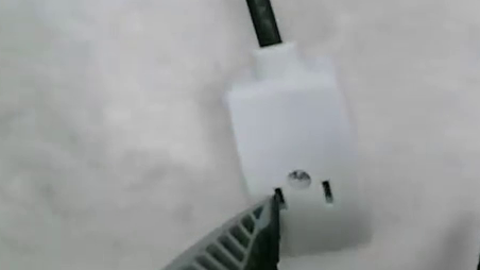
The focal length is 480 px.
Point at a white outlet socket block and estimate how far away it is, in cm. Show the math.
Pixel: (293, 135)
Edge pixels: (240, 161), (353, 137)
Span in the image = √((353 - 240)² + (161 - 137)²) = 116 px
Real span ≈ 3.1 cm
Distance = focal length · real span / span in the image = 480 · 3.1 / 116 = 12.8 cm
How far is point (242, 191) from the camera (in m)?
0.14
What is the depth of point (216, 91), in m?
0.13
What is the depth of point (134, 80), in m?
0.13
